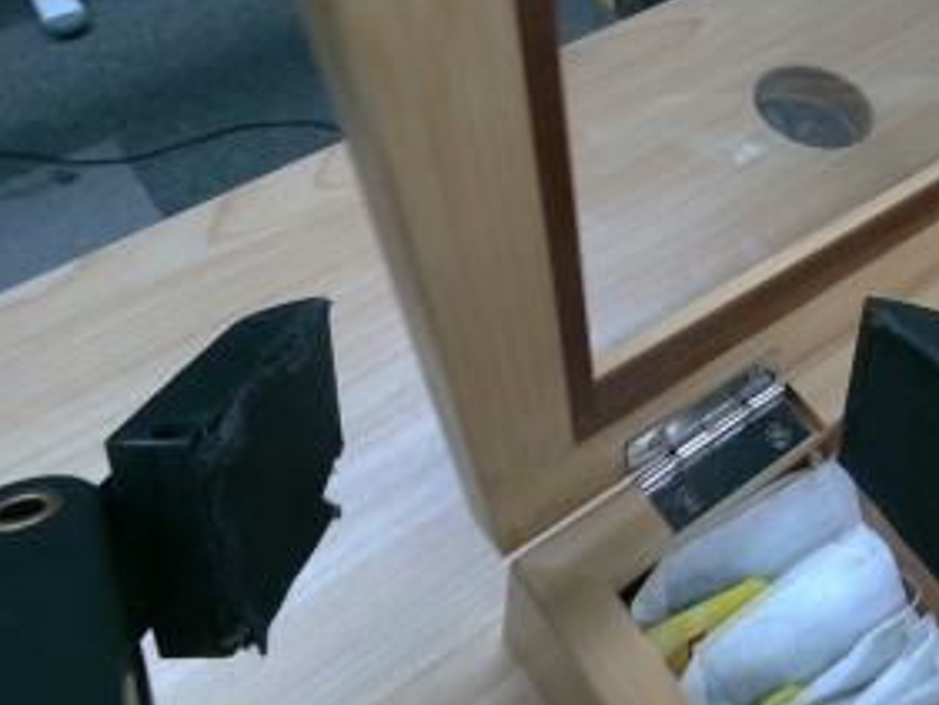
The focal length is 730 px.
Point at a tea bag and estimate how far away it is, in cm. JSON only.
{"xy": [840, 596], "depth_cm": 15.0}
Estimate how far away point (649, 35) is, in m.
0.316
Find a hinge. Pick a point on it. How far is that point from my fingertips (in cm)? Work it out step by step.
Where the fingertips would meet: pixel (607, 403), depth ≈ 11.2 cm
Hinge: pixel (700, 452), depth ≈ 13.7 cm
Ahead = object depth − fingertip depth = 13.7 − 11.2 = 2.5 cm
Right of the fingertips ≈ 2.0 cm
Down from the fingertips ≈ 1.1 cm
Distance = √(ahead² + right² + down²) = √(2.5² + 2.0² + 1.1²) = 3.4 cm
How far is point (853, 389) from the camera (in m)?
0.098
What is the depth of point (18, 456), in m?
0.204
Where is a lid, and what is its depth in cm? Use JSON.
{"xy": [603, 285], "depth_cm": 24.7}
